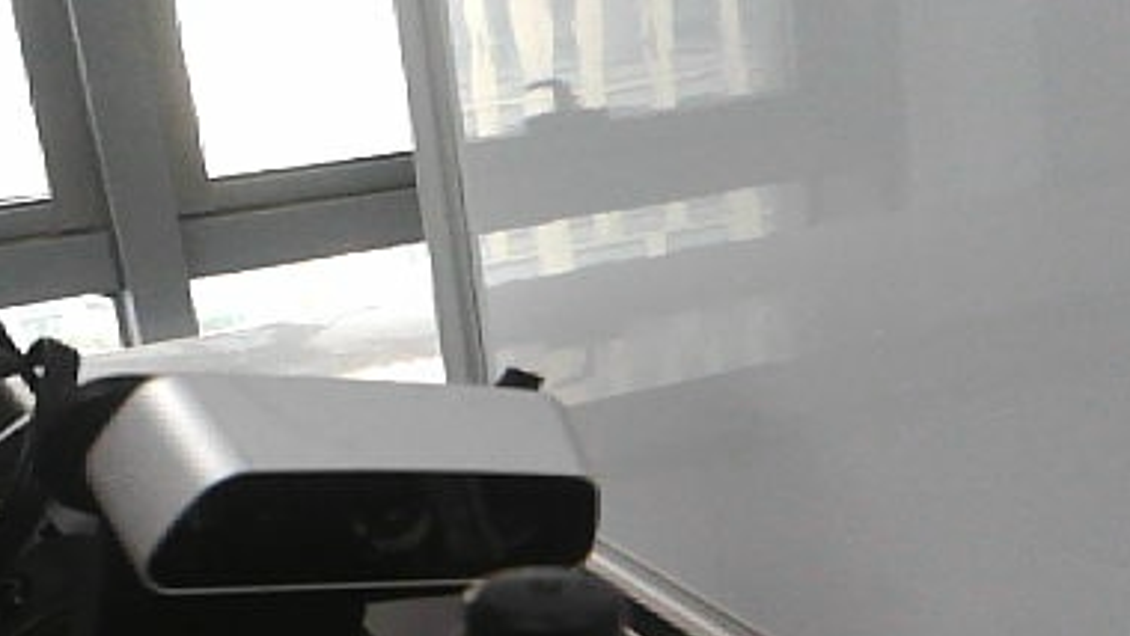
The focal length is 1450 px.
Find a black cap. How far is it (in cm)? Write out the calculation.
Location: (542, 631)
Edges: (462, 630), (625, 630)
Span in pixels = 625 - 462 = 163 px
Real span ≈ 1.3 cm
Distance from the camera = focal length * real span / span in pixels = 1450 * 1.3 / 163 = 11.6 cm
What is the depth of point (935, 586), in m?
0.426
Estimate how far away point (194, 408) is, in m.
0.197
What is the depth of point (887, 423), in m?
0.433
